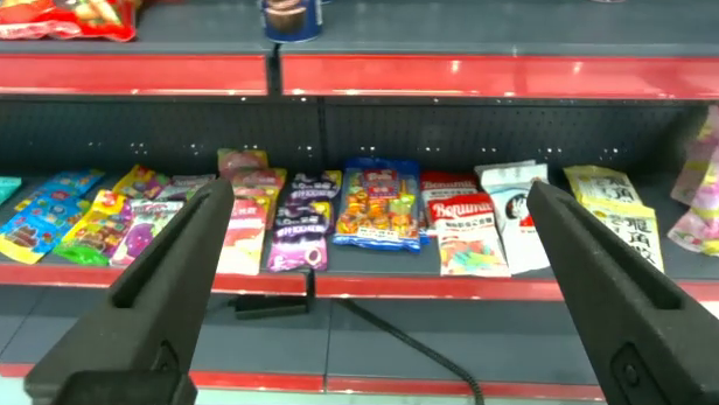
Work out how far the surface at <462, 391> is from the surface at <13, 336>.
121.4 centimeters.
Work out how far the surface at <230, 142> is from the surface at <637, 81>.
71.3 centimeters.
Work out how far the surface at <516, 112> is from the surface at <413, 77>.
45.5 centimeters.
Guess how far the surface at <516, 112> is from the lens.
76.5 centimeters.
Need to know how much deeper the surface at <288, 277> is than the surface at <413, 77>.
27.2 centimeters.
Work out how far the surface at <462, 391> is from the camera's viewpoint.
93.9 centimeters.
What's the range from the camera to the surface at <13, 336>?
102.9 centimeters.
is the surface at <637, 81> more distant from the lens than the surface at <230, 142>
Reply YES or NO.
NO.
